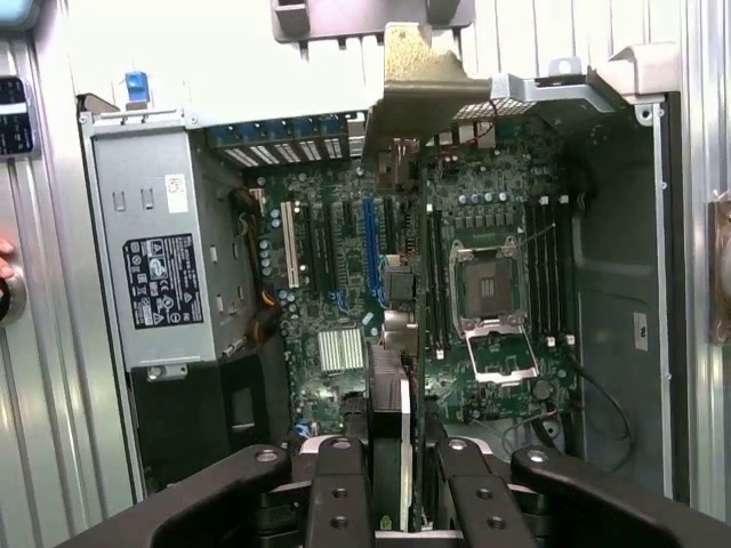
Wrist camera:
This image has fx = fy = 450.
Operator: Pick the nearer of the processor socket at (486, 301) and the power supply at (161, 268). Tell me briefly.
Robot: The power supply.
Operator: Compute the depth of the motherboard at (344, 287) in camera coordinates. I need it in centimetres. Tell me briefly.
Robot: Approximately 46.6 cm.
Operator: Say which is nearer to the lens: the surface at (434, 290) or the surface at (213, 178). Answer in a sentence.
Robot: The nearer one is the surface at (213, 178).
